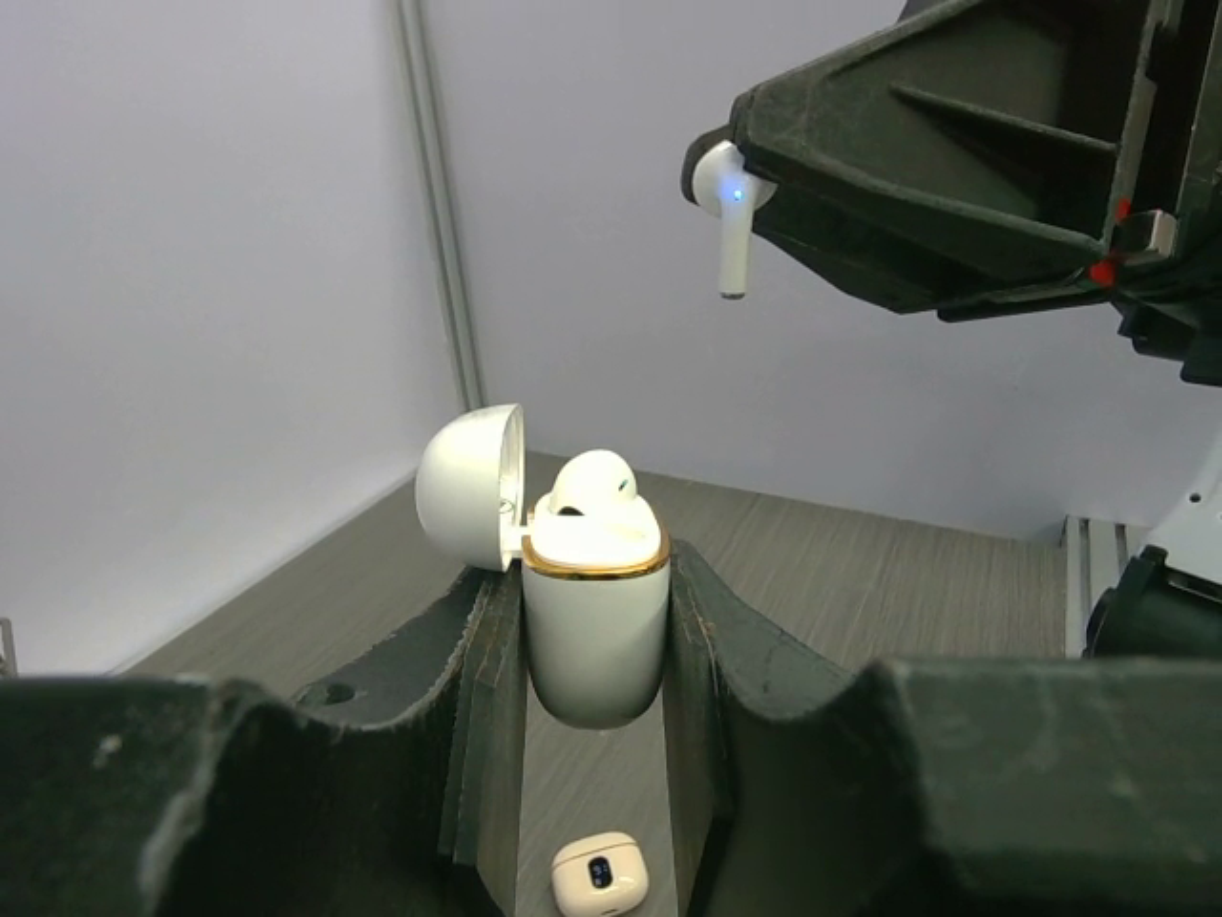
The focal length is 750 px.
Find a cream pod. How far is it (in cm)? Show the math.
Location: (592, 545)
Opposite edges: (468, 413), (655, 688)
Apparent span = sqrt((655 - 468)^2 + (688 - 413)^2) = 333 px
Physical span: about 5.2 cm
Distance from the camera = focal length * physical span / apparent span = 750 * 5.2 / 333 = 11.7 cm
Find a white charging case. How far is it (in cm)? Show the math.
Location: (600, 877)
Opposite edges: (552, 874), (646, 874)
Apparent span = 646 - 552 = 94 px
Physical span: about 5.3 cm
Distance from the camera = focal length * physical span / apparent span = 750 * 5.3 / 94 = 42.3 cm
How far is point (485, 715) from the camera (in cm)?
8.3
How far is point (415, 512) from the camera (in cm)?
84.7
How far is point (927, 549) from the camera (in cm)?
71.1
